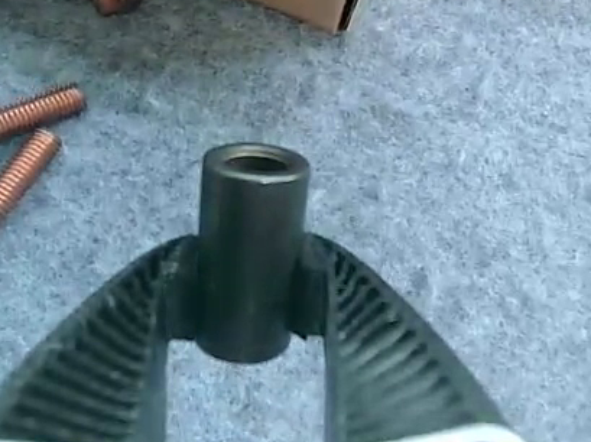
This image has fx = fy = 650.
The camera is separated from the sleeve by 0.11 m.
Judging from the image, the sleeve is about 0.04 m long.
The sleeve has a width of 0.02 m.
